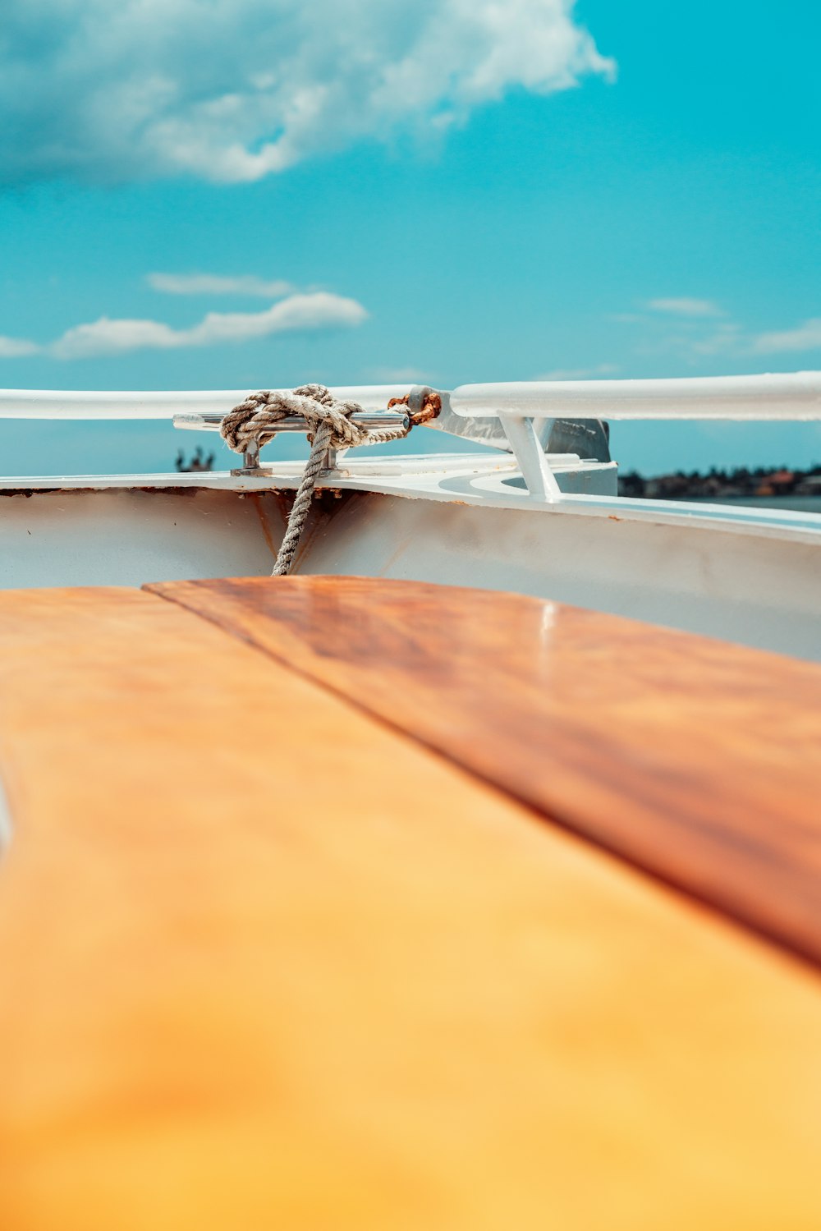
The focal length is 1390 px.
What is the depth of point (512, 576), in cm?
146.7
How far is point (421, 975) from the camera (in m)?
0.610
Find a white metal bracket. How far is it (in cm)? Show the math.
Pixel: (530, 458)
Edge pixels: (511, 415), (552, 503)
Size in the image = √((552 − 511)² + (503 − 415)²) = 97 px
Actual size ≈ 10.4 cm
Distance from the camera = focal length × actual size / size in the image = 1390 × 10.4 / 97 = 149.0 cm
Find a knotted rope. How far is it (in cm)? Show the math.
Pixel: (319, 434)
Edge pixels: (236, 452), (432, 392)
Size in the image = √((432 − 236)² + (452 − 392)²) = 205 px
Actual size ≈ 25.3 cm
Distance from the camera = focal length × actual size / size in the image = 1390 × 25.3 / 205 = 171.5 cm
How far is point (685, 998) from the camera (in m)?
0.605
